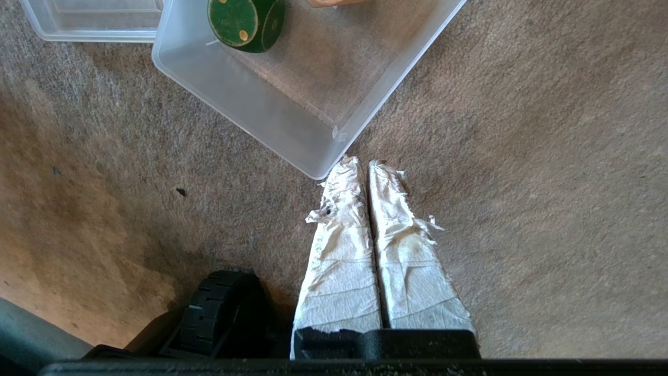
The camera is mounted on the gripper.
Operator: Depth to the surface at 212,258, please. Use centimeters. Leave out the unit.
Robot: 55.5
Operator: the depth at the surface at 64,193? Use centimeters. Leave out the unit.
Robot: 56.9
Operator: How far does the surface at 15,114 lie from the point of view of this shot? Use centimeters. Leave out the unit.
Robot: 49.4
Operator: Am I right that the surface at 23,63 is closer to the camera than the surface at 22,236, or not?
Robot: yes
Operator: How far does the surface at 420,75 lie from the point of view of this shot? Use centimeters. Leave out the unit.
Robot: 31.4
